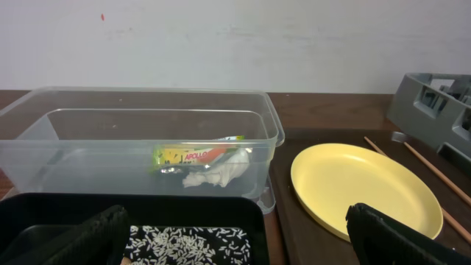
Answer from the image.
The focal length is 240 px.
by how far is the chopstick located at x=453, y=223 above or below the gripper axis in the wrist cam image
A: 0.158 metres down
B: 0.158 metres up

A

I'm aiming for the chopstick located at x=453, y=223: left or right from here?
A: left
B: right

B

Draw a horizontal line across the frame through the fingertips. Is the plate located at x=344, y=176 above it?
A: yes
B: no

A

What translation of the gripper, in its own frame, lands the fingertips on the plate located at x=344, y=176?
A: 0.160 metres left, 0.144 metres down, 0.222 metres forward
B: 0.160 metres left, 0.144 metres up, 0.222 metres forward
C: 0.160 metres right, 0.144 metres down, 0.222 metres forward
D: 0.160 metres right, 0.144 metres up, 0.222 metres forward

C

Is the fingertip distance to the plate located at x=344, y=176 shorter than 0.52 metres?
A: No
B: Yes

B

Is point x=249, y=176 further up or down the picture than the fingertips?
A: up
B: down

A

